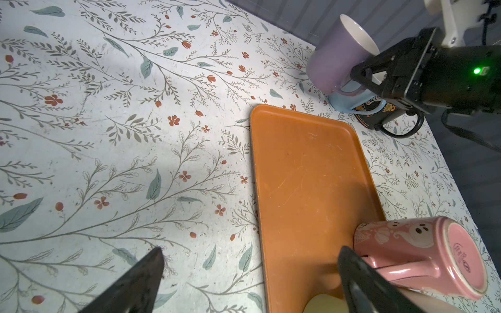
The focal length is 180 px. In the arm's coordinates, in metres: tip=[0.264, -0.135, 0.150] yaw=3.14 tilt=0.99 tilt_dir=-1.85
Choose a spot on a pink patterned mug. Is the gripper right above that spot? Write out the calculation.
Pink patterned mug: at (423, 253)
Going straight down, the gripper lands at: (204, 254)
Offset right in the image ≈ 0.247 m
Offset up in the image ≈ -0.003 m
Image right, in the arm's axes = (cos(yaw), sin(yaw)) = (cos(3.14), sin(3.14)) = (-1.000, 0.002)
Image up, in the arm's axes = (-sin(yaw), cos(yaw)) = (-0.002, -1.000)
Move = offset right · image right + offset up · image up = 0.247 · (-1.000, 0.002) + (-0.003) · (-0.002, -1.000) = (-0.247, 0.003) m
Target = tip + move = (0.264, -0.135) + (-0.247, 0.003) = (0.017, -0.132) m
Length of the move = √((-0.247)² + 0.003²) = 0.247 m
Lined up (within 0.02 m)? 0.247 ≥ 0.02, so no
